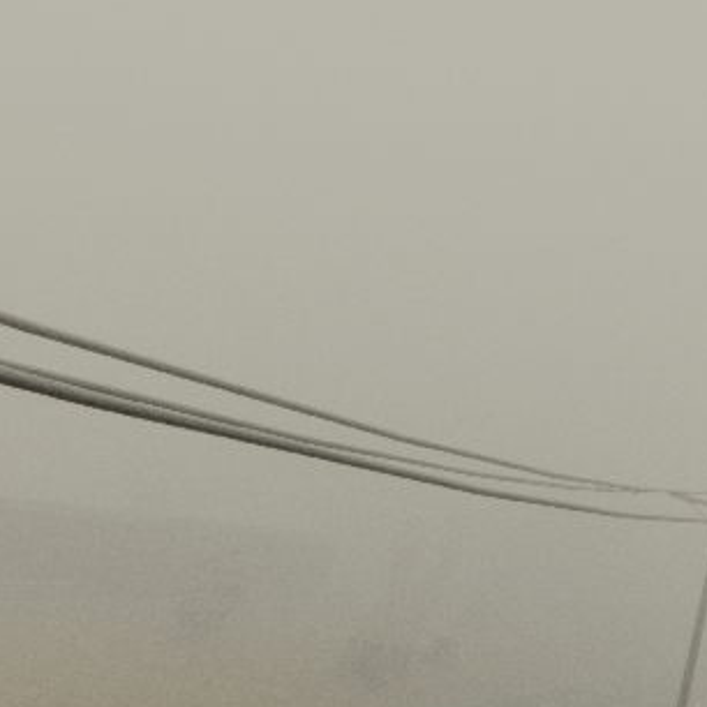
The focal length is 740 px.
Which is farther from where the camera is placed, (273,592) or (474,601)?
(474,601)

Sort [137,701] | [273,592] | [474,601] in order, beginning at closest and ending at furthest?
[137,701] → [273,592] → [474,601]

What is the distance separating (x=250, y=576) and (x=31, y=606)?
14.2 m

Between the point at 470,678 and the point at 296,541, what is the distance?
714 inches

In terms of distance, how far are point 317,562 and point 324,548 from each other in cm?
123

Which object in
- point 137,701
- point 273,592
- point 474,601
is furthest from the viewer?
point 474,601

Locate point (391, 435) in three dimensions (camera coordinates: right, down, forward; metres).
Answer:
(0.44, 0.90, 7.74)

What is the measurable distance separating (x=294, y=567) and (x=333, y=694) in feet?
76.0

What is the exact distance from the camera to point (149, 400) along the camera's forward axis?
7077 mm

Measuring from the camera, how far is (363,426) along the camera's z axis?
7375mm
